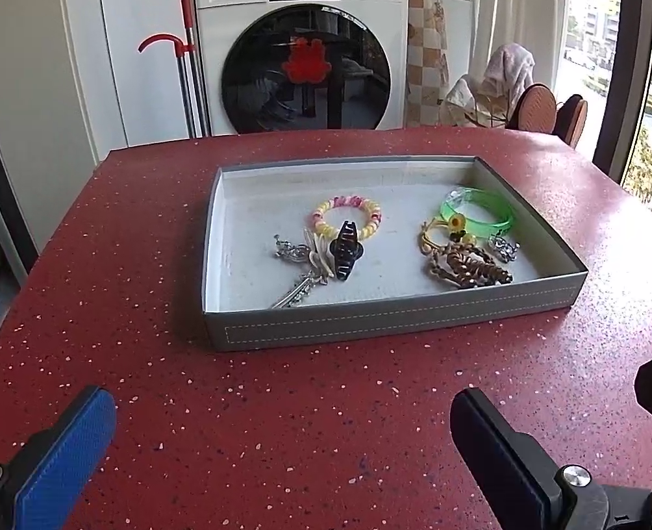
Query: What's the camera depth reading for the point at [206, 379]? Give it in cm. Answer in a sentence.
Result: Measured from the camera, the point at [206, 379] is 23.5 centimeters away.
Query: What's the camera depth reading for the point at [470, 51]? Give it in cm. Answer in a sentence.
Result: Measured from the camera, the point at [470, 51] is 121.8 centimeters away.
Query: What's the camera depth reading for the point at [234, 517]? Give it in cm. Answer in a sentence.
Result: Measured from the camera, the point at [234, 517] is 16.8 centimeters away.
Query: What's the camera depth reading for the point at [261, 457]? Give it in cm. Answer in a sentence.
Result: Measured from the camera, the point at [261, 457] is 19.6 centimeters away.
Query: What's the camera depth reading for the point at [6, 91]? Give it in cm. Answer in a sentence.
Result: Measured from the camera, the point at [6, 91] is 62.1 centimeters away.
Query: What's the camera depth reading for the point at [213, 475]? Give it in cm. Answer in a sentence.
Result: Measured from the camera, the point at [213, 475] is 18.5 centimeters away.
